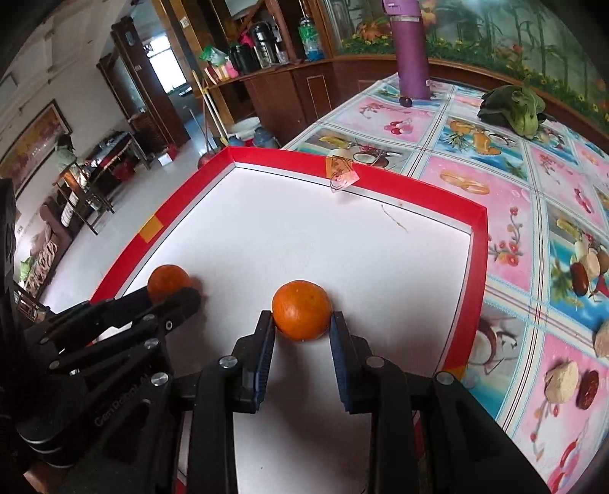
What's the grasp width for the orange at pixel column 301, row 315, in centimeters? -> 3.0 centimeters
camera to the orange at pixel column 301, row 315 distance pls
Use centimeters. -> 11.1 centimeters
